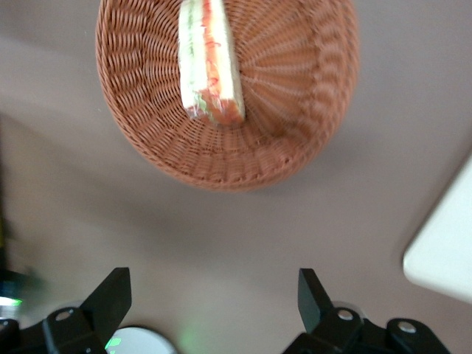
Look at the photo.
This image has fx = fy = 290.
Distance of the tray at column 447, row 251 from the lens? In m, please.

0.413

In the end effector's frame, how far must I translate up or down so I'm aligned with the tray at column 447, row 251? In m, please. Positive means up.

-0.090

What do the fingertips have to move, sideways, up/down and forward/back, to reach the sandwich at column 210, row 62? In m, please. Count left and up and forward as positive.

(0.013, 0.145, 0.132)

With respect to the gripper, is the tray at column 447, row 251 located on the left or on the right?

right

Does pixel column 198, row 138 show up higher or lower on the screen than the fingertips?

higher

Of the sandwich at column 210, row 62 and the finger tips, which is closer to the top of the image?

the sandwich at column 210, row 62

